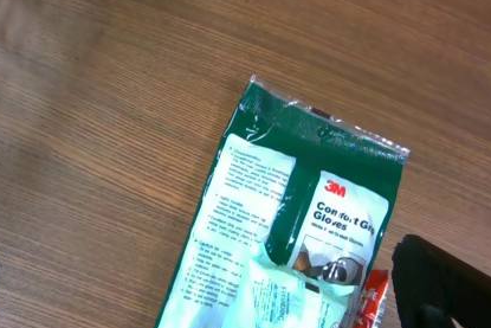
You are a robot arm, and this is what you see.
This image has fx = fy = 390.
1. how far is the red packet located at [373, 307] off the gripper line vertically in the hand cam
[centimeters] A rough figure will do. Don't use digits.
Down: fifteen centimetres.
2. How far must the end effector travel sideways and vertically to aim directly at the pale green packet located at [289, 304]? [centimeters] A rough figure will do. Don't use digits.
Right: six centimetres, down: twelve centimetres.
3. How far should the hand move laterally to line up with the red packet located at [373, 307]? [centimeters] A rough figure will do. Don't use digits.
Right: twelve centimetres.
4. Along the gripper's pointing direction, how far is the fingertip plane from the pale green packet located at [289, 304]? [centimeters] A rough figure will do. Don't use digits.
Nine centimetres.
5. Compute the distance along the gripper's forward axis from the finger tips to the red packet located at [373, 307]. [centimeters] A rough figure will do. Don't use digits.
Ten centimetres.
